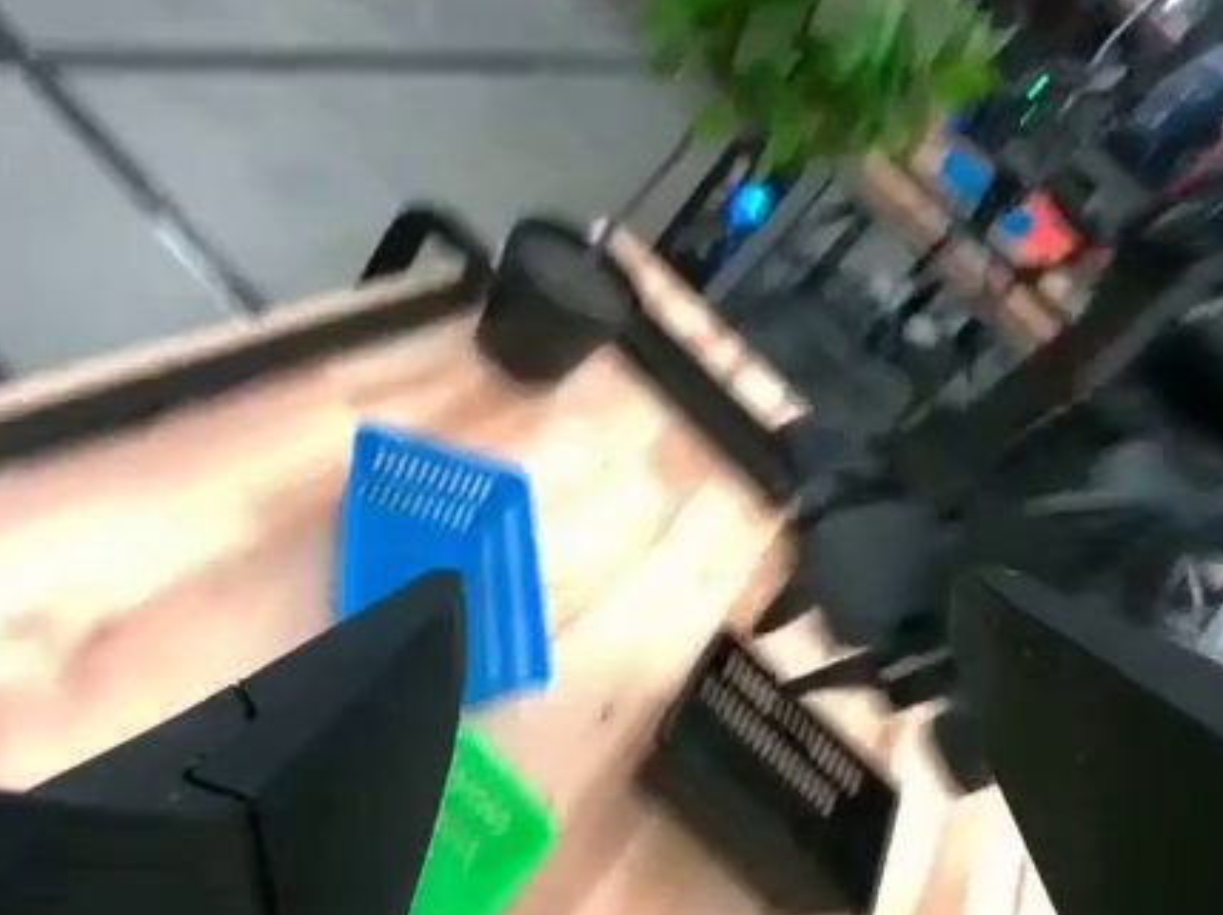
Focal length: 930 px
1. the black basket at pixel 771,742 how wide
Roughly 164mm
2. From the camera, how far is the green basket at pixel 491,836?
Roughly 438mm
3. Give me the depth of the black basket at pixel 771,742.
Roughly 610mm
